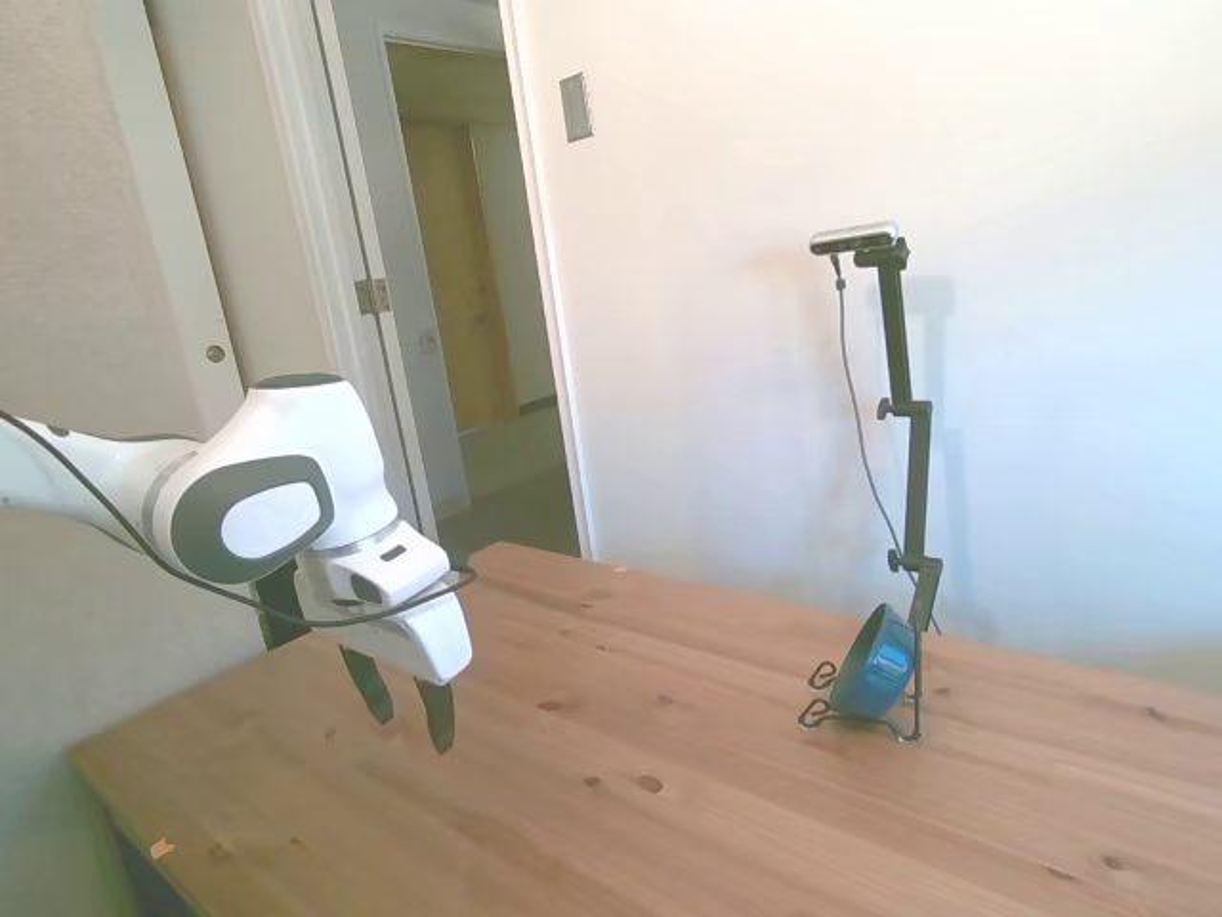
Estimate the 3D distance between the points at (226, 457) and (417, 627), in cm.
18.8
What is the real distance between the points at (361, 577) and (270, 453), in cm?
11.9
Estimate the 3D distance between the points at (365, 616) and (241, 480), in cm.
18.5
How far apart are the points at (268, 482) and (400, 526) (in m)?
0.13
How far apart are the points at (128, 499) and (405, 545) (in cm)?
20.1
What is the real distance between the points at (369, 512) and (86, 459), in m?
0.20
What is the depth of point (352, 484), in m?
0.59
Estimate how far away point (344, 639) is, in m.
0.68
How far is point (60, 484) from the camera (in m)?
0.53
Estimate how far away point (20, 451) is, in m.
0.51
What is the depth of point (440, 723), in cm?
66.4
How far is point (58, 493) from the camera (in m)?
0.53
